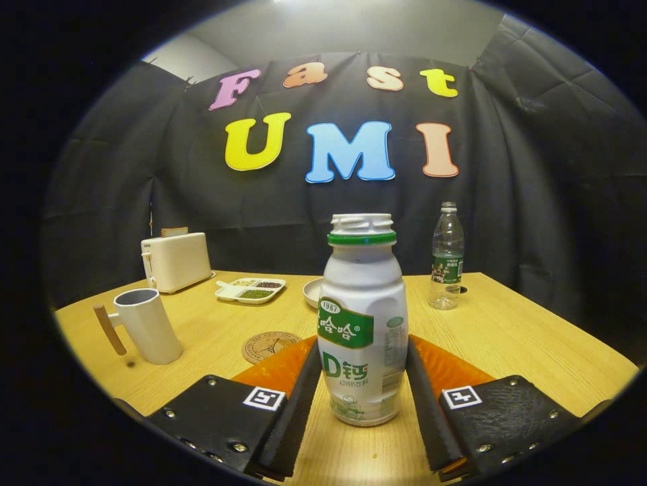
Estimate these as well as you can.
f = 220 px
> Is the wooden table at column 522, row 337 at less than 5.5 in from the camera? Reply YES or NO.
NO
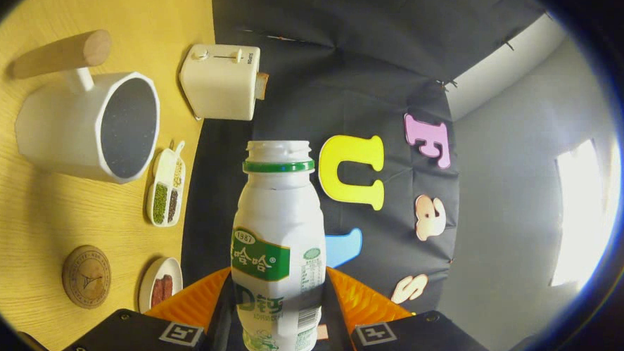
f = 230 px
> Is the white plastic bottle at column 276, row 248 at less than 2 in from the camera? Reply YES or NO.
NO
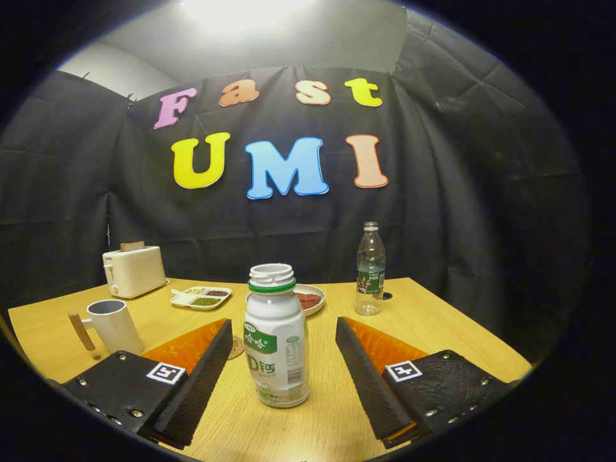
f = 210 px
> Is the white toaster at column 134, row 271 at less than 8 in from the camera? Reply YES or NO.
NO
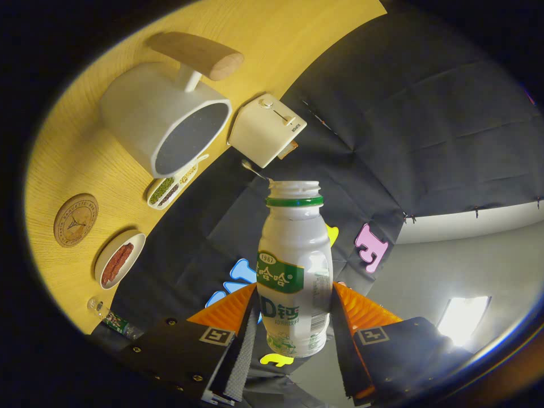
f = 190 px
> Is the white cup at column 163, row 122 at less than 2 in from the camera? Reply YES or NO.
NO
